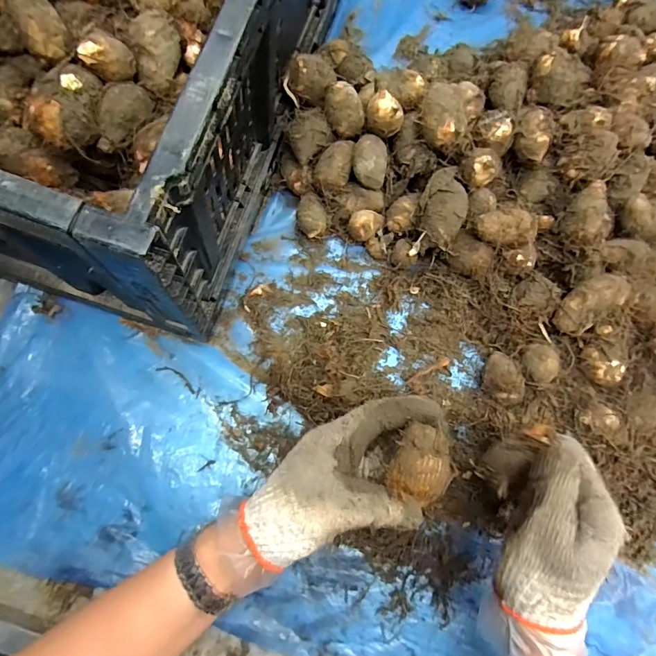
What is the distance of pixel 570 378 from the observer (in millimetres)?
379

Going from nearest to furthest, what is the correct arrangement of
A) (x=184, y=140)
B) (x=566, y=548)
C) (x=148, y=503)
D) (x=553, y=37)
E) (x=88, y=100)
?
(x=184, y=140) → (x=566, y=548) → (x=88, y=100) → (x=148, y=503) → (x=553, y=37)

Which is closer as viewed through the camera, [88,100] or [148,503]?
[88,100]

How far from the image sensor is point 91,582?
333mm

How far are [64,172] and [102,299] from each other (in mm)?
105

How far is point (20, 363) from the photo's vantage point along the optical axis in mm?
380

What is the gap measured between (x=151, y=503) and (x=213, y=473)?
5.9 cm

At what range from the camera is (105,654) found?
0.26 metres

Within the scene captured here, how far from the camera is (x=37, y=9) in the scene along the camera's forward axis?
0.30 metres

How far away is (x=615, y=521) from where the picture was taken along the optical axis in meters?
0.24

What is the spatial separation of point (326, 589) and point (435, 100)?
429 millimetres

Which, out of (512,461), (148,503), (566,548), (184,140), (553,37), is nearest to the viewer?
(184,140)

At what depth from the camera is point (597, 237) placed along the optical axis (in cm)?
36.5

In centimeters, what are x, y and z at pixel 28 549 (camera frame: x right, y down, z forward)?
(-25.3, 18.7, 34.1)

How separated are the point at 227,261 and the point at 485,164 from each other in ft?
0.81

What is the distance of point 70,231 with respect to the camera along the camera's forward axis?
0.565 ft

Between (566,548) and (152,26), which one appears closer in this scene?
(566,548)

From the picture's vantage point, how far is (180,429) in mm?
369

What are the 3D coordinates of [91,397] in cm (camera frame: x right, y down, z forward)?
(-21.6, 6.4, 37.0)

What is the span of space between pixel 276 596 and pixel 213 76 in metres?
0.38

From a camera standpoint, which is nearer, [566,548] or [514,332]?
[566,548]

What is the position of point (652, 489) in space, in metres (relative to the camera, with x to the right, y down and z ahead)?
(0.286, 0.143, 0.357)

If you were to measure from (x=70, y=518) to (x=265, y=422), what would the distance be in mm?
183
